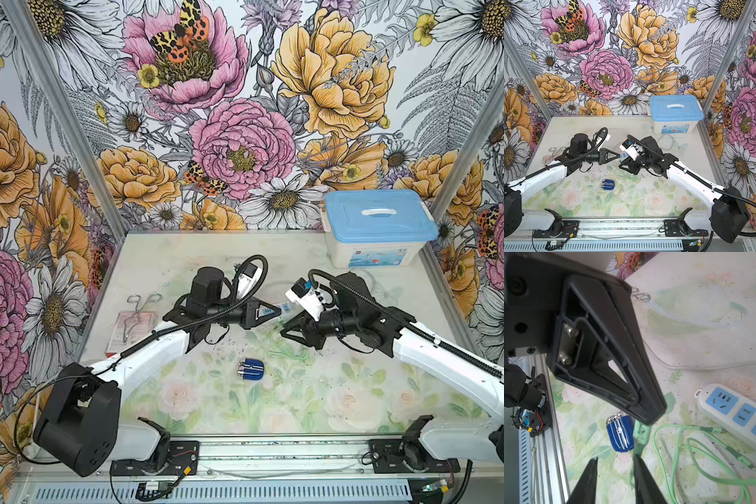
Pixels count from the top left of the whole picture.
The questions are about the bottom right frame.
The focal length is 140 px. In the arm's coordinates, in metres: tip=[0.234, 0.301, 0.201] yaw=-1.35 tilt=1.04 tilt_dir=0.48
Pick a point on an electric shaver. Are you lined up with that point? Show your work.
Electric shaver: pixel (620, 435)
Where the gripper would land, going straight down: (658, 469)
Error right in the image ≈ -0.060 m
Error up in the image ≈ 0.051 m
Image right, in the arm's axes = (cos(yaw), sin(yaw)) = (cos(-1.35), sin(-1.35)) = (0.219, -0.976)
Image up, in the arm's axes = (-sin(yaw), cos(yaw)) = (0.976, 0.219)
Move = error right * image right + error up * image up = -0.060 * (0.219, -0.976) + 0.051 * (0.976, 0.219) = (0.037, 0.070) m
New position = tip + move = (0.234, 0.301) + (0.037, 0.070) = (0.271, 0.371) m
Length of the move = sqrt(0.037^2 + 0.070^2) = 0.079 m
Lined up (within 0.02 m)? 0.079 >= 0.02, so no
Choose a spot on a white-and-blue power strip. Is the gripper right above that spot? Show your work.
White-and-blue power strip: pixel (741, 413)
Where the gripper would land, going straight down: (658, 469)
Error right in the image ≈ 0.136 m
Error up in the image ≈ 0.070 m
Image right, in the arm's axes = (cos(yaw), sin(yaw)) = (cos(-1.35), sin(-1.35)) = (0.219, -0.976)
Image up, in the arm's axes = (-sin(yaw), cos(yaw)) = (0.976, 0.219)
Move = error right * image right + error up * image up = 0.136 * (0.219, -0.976) + 0.070 * (0.976, 0.219) = (0.098, -0.117) m
New position = tip + move = (0.234, 0.301) + (0.098, -0.117) = (0.332, 0.184) m
Length of the move = sqrt(0.098^2 + (-0.117)^2) = 0.153 m
Lined up (within 0.02 m)? 0.153 >= 0.02, so no
